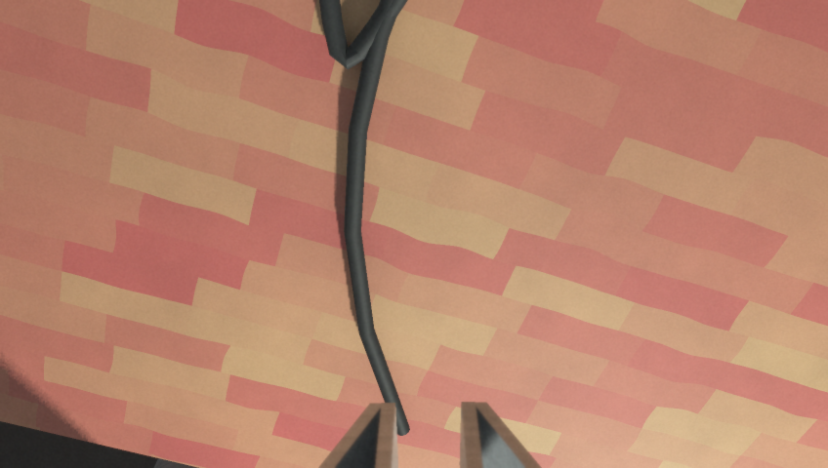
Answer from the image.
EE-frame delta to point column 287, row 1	4.5cm to the left, 3.2cm up and 15.1cm forward.
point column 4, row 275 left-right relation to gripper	Left.
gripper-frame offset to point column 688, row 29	8.7cm to the right, 2.3cm up and 15.0cm forward.
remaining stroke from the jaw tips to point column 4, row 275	14.8cm.
